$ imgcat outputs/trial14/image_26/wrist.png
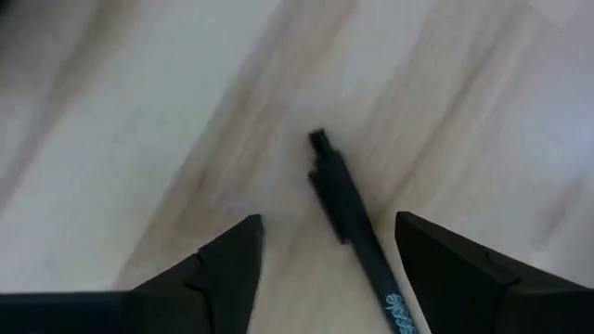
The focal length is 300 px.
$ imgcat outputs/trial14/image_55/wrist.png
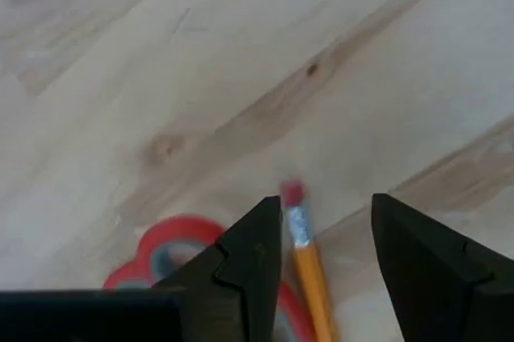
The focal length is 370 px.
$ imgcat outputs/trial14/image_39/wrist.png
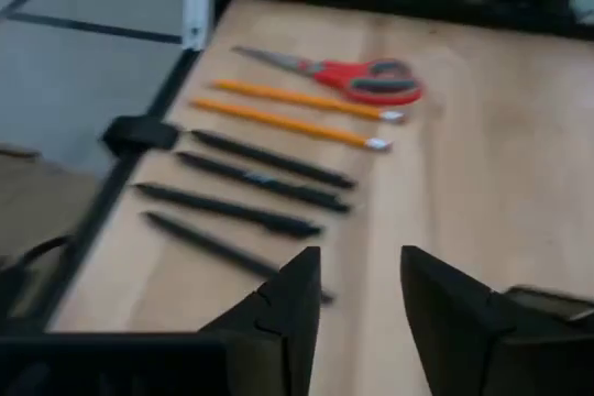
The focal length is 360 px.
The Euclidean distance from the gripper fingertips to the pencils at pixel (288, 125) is 0.21 m.
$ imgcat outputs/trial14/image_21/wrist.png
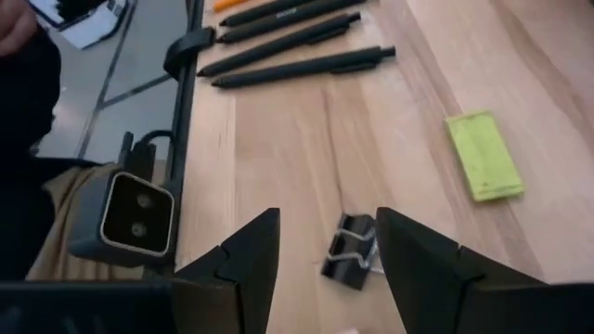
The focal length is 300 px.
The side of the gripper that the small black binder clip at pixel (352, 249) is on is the right.
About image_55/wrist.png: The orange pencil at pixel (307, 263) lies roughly 0.03 m from the fingertips.
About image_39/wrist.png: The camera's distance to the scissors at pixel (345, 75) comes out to 0.33 m.
